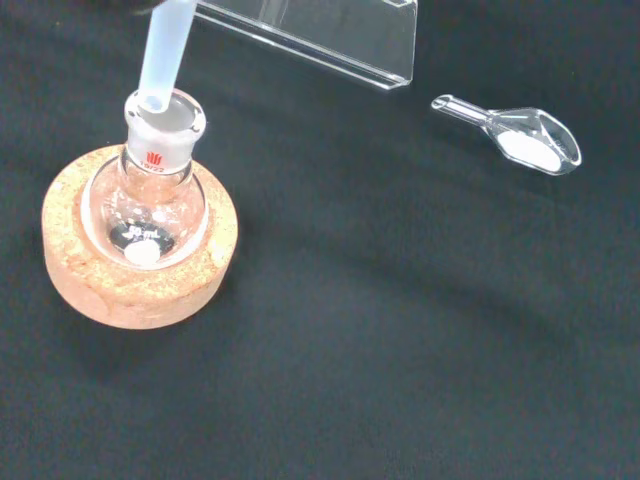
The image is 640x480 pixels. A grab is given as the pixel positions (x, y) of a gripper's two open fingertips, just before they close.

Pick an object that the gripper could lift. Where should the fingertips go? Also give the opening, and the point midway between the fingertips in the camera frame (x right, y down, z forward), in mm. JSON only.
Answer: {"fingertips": [[95, 104], [227, 141]], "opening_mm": 46, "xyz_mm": [-56, -41, 215]}

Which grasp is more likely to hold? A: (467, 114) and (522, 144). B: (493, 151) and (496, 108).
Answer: B

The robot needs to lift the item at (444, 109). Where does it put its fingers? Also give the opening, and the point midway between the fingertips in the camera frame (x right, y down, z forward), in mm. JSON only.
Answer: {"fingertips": [[503, 108], [504, 160]], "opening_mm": 49, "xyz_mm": [121, -72, 410]}

